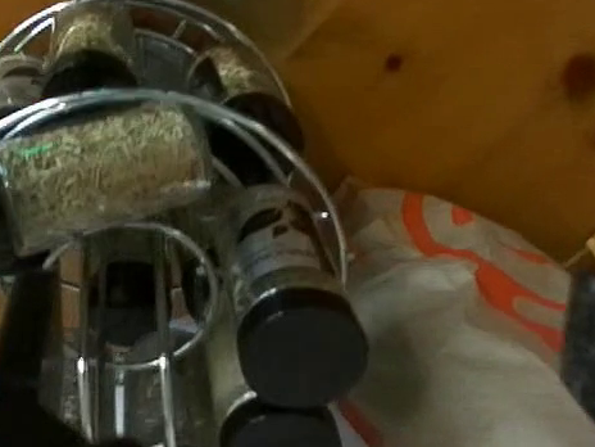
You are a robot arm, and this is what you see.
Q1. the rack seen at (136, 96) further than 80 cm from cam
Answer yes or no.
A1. no

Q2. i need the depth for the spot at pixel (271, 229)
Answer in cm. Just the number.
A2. 36.2

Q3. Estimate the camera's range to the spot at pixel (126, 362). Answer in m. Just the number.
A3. 0.397

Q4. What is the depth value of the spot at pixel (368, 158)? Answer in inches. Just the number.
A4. 22.1

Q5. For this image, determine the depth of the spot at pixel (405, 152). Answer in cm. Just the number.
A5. 56.4

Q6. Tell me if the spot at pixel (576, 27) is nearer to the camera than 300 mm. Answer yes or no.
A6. no

